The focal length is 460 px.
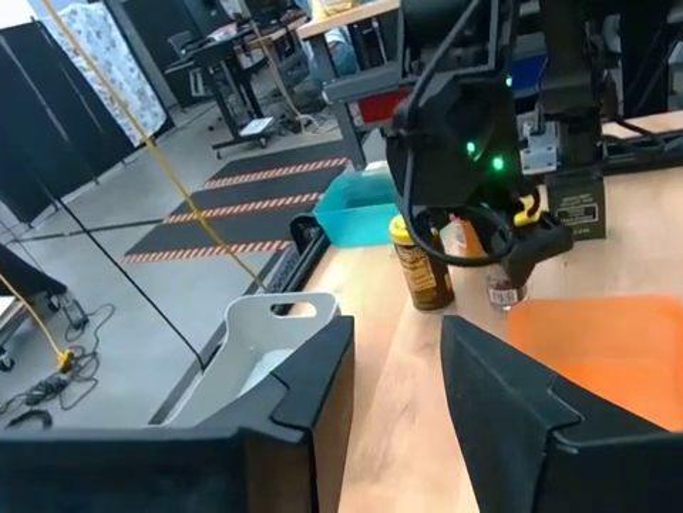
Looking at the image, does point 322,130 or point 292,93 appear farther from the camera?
point 292,93

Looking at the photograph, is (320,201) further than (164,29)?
No

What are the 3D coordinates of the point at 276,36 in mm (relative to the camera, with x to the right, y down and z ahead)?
(-572, -1948, 4106)

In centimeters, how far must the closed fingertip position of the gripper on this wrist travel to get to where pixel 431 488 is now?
29.5

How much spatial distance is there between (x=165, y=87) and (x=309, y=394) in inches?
261.59

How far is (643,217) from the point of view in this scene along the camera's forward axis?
52.4 cm

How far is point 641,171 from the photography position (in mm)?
599

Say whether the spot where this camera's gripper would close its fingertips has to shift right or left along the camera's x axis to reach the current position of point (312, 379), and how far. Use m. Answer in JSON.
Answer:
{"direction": "left", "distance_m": 0.018}

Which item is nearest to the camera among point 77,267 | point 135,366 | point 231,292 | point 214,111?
point 135,366

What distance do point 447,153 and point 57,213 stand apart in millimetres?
5261

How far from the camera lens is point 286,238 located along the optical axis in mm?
2671

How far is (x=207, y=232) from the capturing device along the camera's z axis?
310.8cm

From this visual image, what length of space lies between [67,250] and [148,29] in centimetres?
303.7

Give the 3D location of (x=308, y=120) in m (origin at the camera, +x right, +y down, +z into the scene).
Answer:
(-0.314, -1.285, 4.385)

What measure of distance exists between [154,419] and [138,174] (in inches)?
153.92

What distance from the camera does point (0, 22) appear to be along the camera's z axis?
15.060 feet

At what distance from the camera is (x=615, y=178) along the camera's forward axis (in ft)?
1.984

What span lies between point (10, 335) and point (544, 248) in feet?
10.203

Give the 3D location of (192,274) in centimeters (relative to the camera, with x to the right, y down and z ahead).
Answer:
(-85.5, 10.3, 268.3)

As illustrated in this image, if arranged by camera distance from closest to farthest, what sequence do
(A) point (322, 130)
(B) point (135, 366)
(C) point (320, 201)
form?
(C) point (320, 201)
(B) point (135, 366)
(A) point (322, 130)

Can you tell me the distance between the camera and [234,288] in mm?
2394

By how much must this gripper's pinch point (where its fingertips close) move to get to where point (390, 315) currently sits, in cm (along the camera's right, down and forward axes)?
(4.4, 4.8, 42.6)

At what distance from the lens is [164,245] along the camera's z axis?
125.61 inches

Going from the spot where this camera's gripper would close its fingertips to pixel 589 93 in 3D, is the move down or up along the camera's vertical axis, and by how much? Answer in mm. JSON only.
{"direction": "up", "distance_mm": 217}

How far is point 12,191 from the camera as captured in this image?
434.8 centimetres

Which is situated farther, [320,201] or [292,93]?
[292,93]

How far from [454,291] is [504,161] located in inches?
8.17
